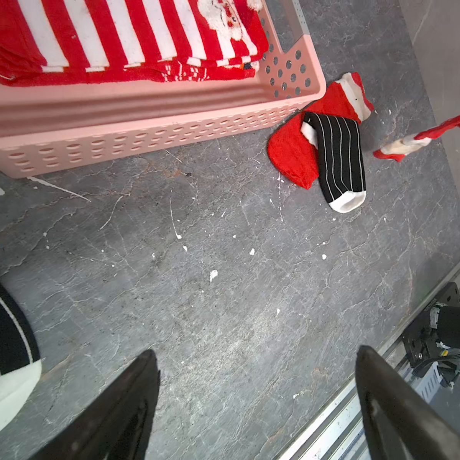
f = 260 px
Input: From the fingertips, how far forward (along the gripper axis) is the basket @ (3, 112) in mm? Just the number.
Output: 148
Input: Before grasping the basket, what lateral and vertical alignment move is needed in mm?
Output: left: 194, then up: 68
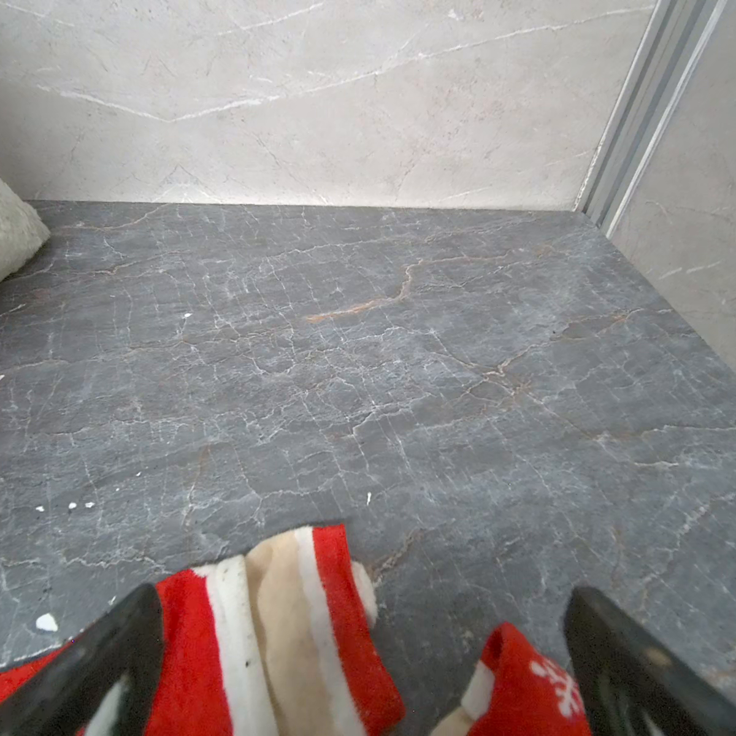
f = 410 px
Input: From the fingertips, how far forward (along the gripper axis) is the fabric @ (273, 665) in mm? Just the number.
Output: 23
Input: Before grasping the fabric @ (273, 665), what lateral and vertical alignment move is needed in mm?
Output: left: 35, then down: 63
